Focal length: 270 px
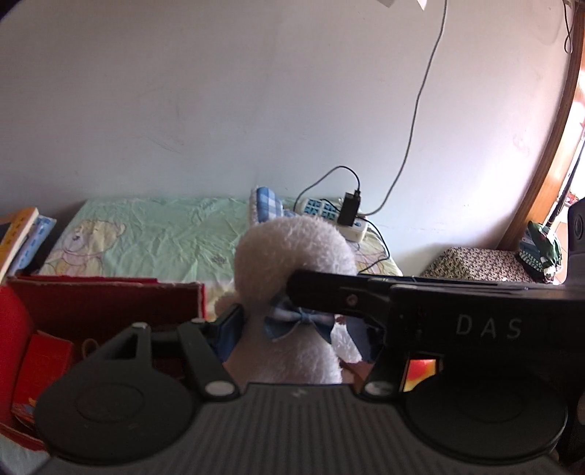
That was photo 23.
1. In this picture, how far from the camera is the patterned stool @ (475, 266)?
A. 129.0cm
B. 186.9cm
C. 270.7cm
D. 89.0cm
D
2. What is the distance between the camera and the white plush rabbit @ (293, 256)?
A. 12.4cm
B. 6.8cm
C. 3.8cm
A
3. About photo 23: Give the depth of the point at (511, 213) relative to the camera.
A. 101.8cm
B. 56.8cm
A
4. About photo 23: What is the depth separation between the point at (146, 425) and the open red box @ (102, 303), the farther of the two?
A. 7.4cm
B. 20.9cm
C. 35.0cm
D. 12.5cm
B
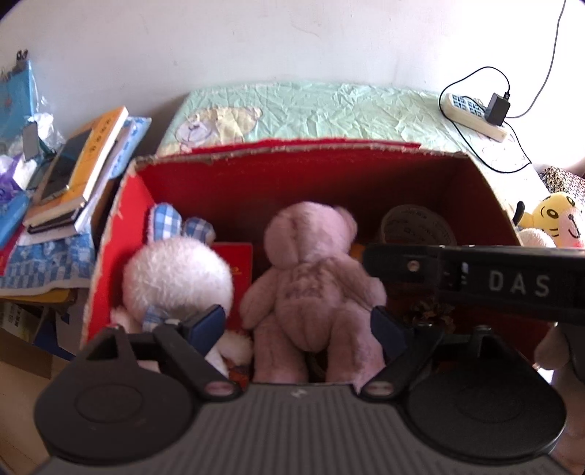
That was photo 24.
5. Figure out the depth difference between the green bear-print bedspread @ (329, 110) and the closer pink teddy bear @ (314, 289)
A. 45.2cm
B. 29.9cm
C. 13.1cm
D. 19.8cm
B
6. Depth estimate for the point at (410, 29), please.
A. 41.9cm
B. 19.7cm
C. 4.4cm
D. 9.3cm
A
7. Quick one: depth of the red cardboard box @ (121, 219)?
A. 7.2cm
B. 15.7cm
B
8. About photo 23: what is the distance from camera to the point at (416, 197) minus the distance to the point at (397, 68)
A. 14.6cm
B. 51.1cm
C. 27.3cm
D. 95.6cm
C
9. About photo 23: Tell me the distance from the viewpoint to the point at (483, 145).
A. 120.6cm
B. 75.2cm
B
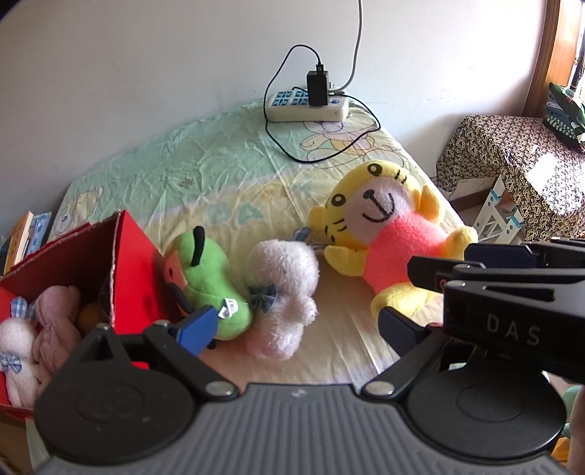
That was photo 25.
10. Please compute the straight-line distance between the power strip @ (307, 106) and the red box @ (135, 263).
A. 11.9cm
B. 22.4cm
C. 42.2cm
C
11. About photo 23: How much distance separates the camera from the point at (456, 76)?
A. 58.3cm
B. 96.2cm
A
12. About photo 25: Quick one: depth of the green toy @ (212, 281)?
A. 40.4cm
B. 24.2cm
B
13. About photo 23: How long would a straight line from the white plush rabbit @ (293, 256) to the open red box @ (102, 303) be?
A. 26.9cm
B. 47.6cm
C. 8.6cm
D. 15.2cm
A
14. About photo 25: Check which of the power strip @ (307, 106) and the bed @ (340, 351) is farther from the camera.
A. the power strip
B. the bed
A
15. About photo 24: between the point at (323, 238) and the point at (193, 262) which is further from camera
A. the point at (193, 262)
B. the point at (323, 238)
B
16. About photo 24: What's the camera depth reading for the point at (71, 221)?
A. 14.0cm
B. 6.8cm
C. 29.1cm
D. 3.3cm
C
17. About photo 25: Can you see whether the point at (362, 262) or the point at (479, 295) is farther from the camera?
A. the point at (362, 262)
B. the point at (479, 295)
A
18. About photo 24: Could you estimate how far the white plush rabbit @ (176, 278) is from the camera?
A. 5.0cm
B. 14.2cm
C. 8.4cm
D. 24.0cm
B
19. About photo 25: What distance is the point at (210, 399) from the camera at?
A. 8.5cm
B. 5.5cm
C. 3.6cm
B
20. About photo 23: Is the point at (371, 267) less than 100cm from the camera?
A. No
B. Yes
B
